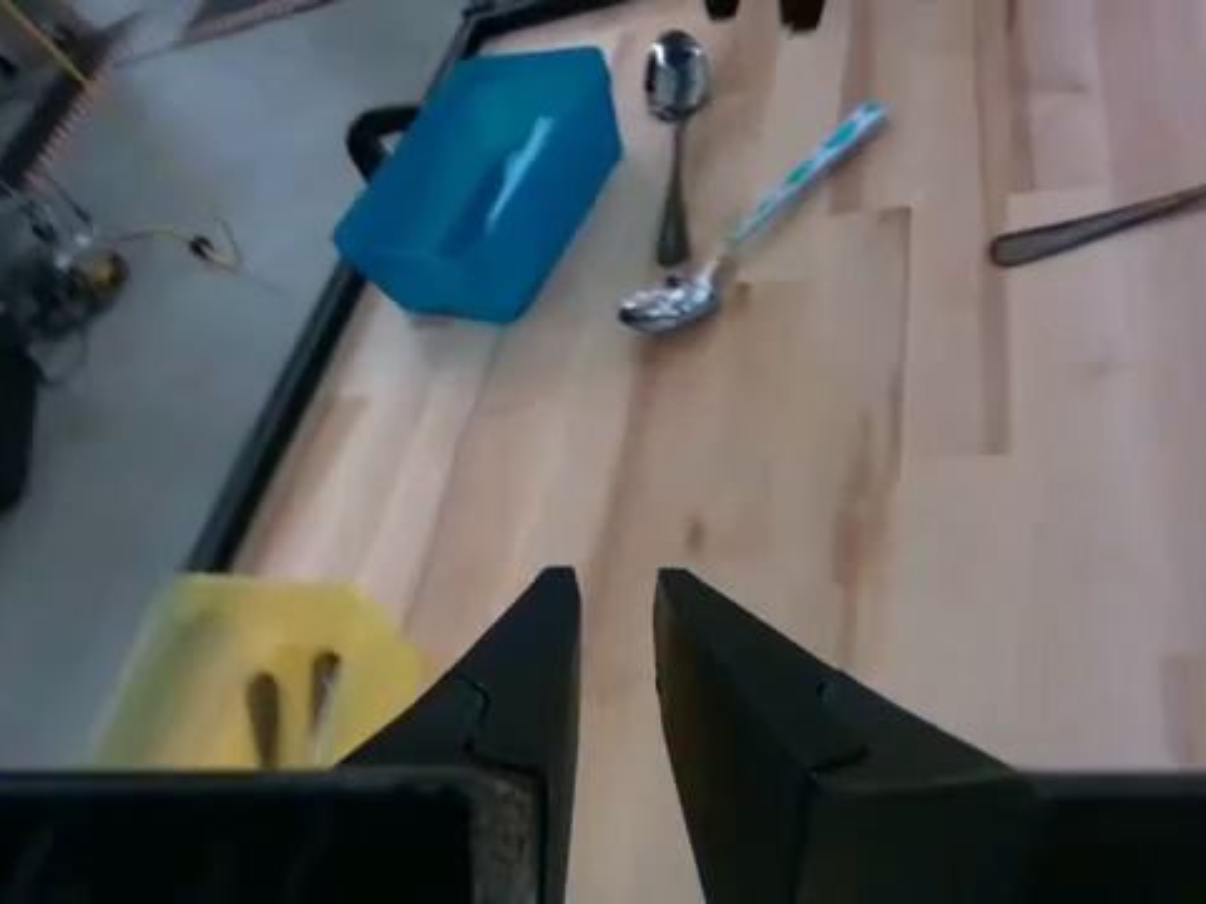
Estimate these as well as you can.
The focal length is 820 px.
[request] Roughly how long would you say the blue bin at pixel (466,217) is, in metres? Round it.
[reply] Best guess, 0.20 m.
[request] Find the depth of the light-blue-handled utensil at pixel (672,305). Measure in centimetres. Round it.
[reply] It's roughly 43 cm from the lens.
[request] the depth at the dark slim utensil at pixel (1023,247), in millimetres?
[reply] Depth: 384 mm.
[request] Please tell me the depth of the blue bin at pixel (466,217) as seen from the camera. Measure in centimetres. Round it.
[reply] I'd estimate 58 cm.
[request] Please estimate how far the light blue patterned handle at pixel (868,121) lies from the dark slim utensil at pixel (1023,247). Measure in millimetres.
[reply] 123 mm
